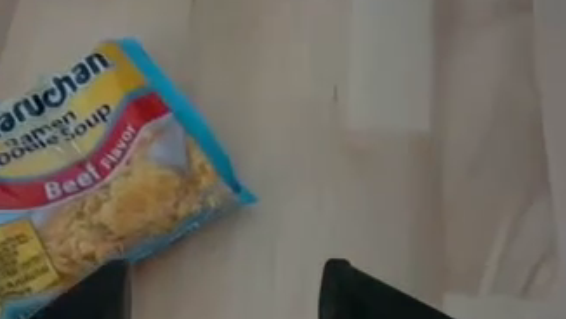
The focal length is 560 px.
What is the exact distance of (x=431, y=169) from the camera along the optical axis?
11.20 inches

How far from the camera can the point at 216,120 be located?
298 millimetres

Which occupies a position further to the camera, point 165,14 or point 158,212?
point 165,14

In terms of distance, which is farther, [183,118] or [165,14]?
[165,14]

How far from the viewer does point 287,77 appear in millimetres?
310

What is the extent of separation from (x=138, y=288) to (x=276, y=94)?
0.12m

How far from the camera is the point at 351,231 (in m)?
0.27

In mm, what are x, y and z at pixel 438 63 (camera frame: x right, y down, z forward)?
(78, -49, 314)

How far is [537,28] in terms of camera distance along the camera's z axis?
1.062ft

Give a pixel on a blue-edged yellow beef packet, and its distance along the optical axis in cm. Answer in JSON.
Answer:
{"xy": [73, 172], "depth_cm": 24.5}

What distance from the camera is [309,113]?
0.30 meters

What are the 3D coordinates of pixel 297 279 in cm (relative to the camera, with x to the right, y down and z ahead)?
(0.6, 5.5, 25.7)

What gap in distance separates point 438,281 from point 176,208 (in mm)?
119

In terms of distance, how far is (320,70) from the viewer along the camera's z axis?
31.2cm

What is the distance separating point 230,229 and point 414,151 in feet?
0.32

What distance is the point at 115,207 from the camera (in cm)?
23.7

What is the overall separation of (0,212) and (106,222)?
47 millimetres

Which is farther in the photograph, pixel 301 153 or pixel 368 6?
pixel 368 6
